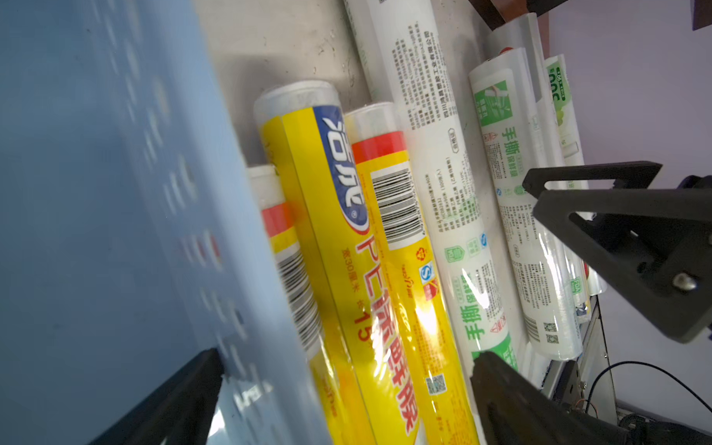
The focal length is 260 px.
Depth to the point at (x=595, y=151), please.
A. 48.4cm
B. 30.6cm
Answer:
A.
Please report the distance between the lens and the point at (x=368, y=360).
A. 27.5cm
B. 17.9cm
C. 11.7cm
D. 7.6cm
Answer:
C.
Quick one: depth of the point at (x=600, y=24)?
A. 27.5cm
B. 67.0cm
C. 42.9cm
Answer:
C.
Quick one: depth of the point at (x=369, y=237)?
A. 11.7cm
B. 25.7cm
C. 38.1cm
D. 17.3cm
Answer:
A.
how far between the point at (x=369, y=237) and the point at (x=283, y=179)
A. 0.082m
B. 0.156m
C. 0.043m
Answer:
C.
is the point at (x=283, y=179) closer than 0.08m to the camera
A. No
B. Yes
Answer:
A.
